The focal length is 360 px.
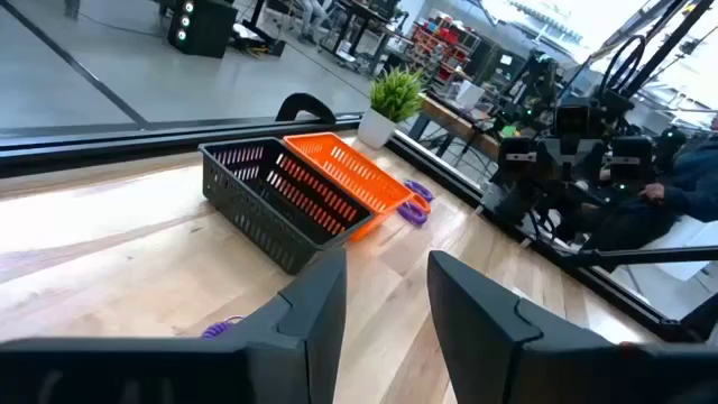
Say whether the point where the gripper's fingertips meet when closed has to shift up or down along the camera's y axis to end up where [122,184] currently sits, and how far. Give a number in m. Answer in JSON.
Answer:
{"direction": "up", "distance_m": 0.038}

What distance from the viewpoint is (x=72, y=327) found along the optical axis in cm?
21.2

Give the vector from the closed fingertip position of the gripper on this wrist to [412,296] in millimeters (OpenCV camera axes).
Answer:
(45, 81, 288)

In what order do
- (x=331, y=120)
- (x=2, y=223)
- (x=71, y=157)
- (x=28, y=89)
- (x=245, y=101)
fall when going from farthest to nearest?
(x=245, y=101) → (x=28, y=89) → (x=331, y=120) → (x=71, y=157) → (x=2, y=223)

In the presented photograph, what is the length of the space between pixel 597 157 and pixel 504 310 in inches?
21.37

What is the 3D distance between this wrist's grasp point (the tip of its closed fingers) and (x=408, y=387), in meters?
0.226

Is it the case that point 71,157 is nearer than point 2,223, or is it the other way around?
point 2,223

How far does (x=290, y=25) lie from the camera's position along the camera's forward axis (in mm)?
4277

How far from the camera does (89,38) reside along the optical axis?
7.905 ft

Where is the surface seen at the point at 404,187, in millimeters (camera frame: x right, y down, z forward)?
(56, -24, 483)

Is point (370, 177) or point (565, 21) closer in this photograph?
point (370, 177)

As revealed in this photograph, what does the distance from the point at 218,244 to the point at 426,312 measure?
0.222 metres

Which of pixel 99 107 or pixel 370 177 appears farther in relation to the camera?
pixel 99 107

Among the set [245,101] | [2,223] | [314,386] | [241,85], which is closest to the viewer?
[314,386]

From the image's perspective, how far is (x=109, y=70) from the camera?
7.200ft

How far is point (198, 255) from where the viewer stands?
30.1cm

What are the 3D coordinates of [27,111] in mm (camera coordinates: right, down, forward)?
(-1461, -411, 1570)

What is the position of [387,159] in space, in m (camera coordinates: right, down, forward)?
(0.052, -0.093, 0.743)

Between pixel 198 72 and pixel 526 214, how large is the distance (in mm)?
2823

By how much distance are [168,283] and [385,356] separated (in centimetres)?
18.3

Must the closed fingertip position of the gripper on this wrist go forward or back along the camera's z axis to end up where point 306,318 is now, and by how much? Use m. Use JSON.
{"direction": "back", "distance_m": 0.045}

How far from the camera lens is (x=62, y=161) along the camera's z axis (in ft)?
1.011

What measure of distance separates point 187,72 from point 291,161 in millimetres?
2767

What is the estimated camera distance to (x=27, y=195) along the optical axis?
0.269 metres

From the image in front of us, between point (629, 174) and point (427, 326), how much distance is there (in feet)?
1.208

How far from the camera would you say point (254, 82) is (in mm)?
3201

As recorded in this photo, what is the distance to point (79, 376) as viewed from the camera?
0.035 metres
